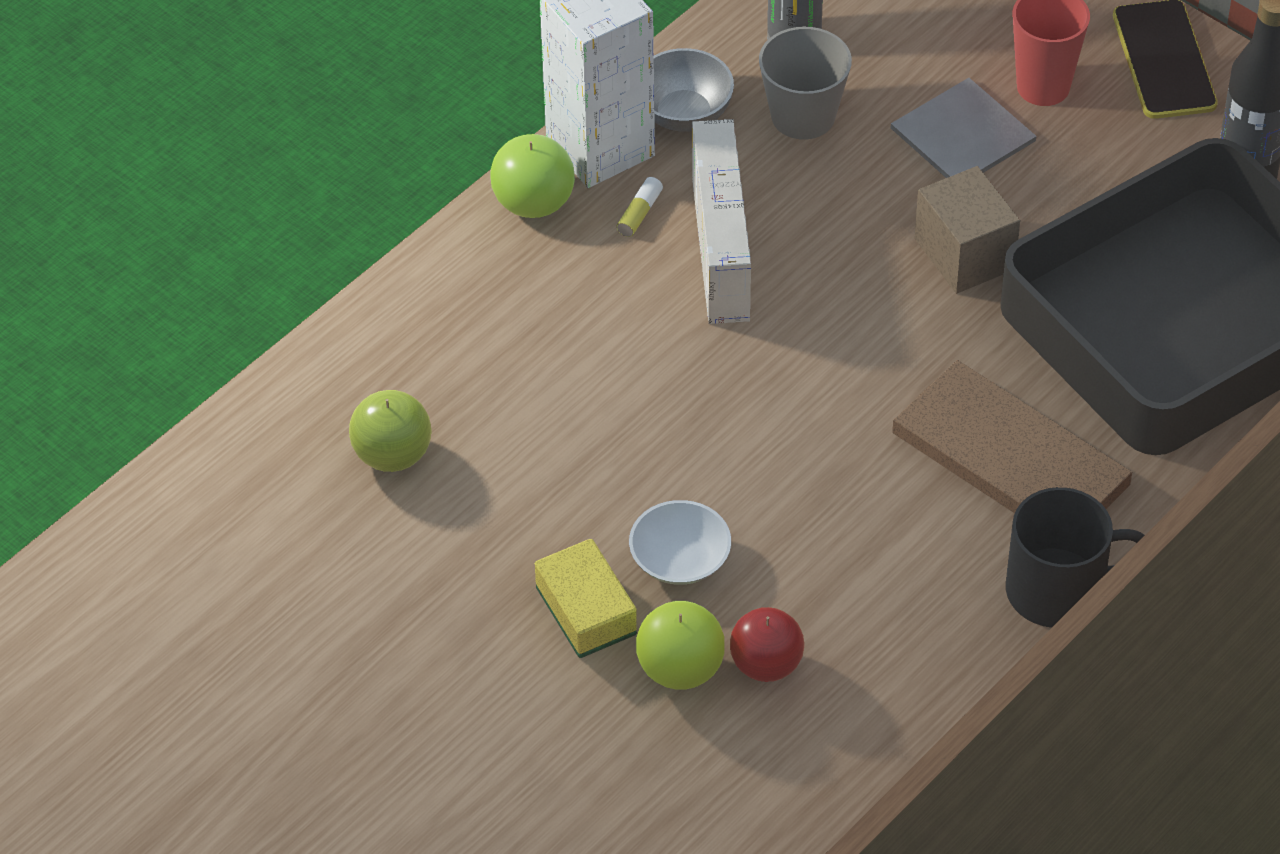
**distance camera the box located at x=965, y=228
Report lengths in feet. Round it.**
11 feet

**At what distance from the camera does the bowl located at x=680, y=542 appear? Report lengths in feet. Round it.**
11 feet

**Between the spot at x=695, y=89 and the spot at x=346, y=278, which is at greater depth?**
the spot at x=346, y=278

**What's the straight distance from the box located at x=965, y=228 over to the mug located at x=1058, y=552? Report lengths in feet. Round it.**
1 foot

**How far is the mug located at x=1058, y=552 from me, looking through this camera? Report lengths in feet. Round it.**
11 feet

